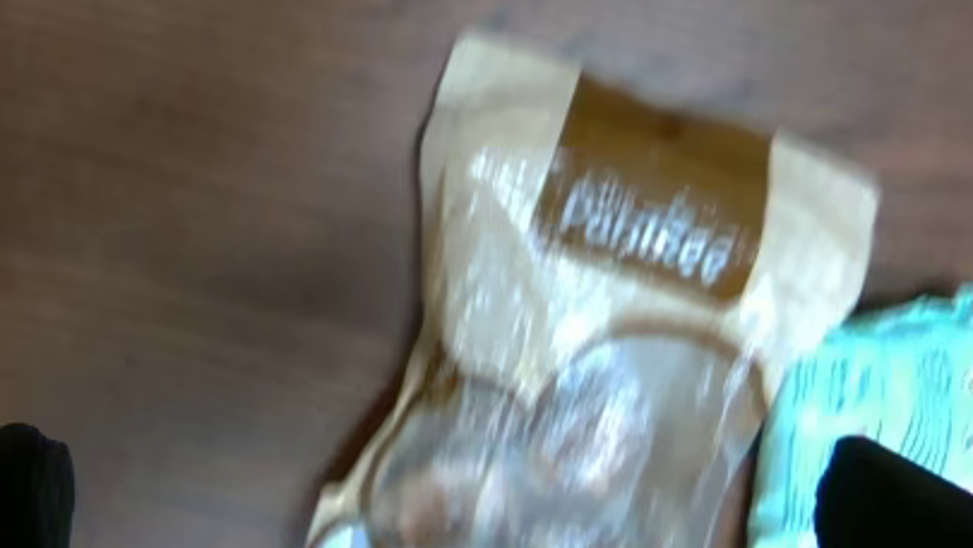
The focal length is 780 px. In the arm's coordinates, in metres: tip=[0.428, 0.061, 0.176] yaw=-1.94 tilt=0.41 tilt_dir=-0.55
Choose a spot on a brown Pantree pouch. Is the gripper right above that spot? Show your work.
Brown Pantree pouch: pixel (649, 234)
Spot straight below the gripper: (389, 265)
Gap right in the image: about 0.081 m
Gap up in the image: about 0.015 m
Image right, in the arm's axes = (cos(yaw), sin(yaw)) = (cos(-1.94), sin(-1.94)) = (-0.361, -0.933)
Image up, in the arm's axes = (-sin(yaw), cos(yaw)) = (0.933, -0.361)
Move = gap right * image right + gap up * image up = 0.081 * (-0.361, -0.933) + 0.015 * (0.933, -0.361) = (-0.015, -0.081) m
Goal = tip + move = (0.428, 0.061) + (-0.015, -0.081) = (0.413, -0.020) m
Distance to move = sqrt((-0.015)^2 + (-0.081)^2) = 0.082 m
Lined up (within 0.02 m)? 0.082 >= 0.02, so no
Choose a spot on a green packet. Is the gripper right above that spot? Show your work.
Green packet: pixel (882, 385)
Spot straight below the gripper: (389, 265)
Gap right in the image: about 0.165 m
Gap up in the image: about -0.037 m
Image right, in the arm's axes = (cos(yaw), sin(yaw)) = (cos(-1.94), sin(-1.94)) = (-0.361, -0.933)
Image up, in the arm's axes = (-sin(yaw), cos(yaw)) = (0.933, -0.361)
Move = gap right * image right + gap up * image up = 0.165 * (-0.361, -0.933) + (-0.037) * (0.933, -0.361) = (-0.094, -0.141) m
Goal = tip + move = (0.428, 0.061) + (-0.094, -0.141) = (0.334, -0.080) m
Distance to move = sqrt((-0.094)^2 + (-0.141)^2) = 0.169 m
Lined up (within 0.02 m)? 0.169 >= 0.02, so no
